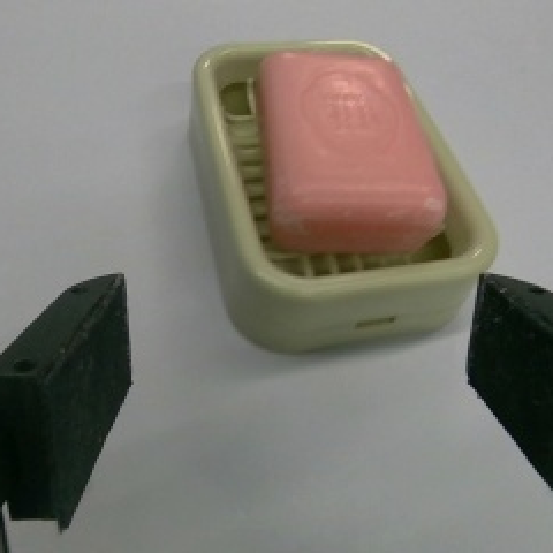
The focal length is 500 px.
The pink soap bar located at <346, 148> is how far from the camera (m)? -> 0.153 m.
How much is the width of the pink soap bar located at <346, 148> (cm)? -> 5.4 cm.
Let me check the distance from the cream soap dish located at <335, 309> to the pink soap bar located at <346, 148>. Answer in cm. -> 5.0 cm.
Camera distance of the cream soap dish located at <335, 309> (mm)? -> 146 mm.
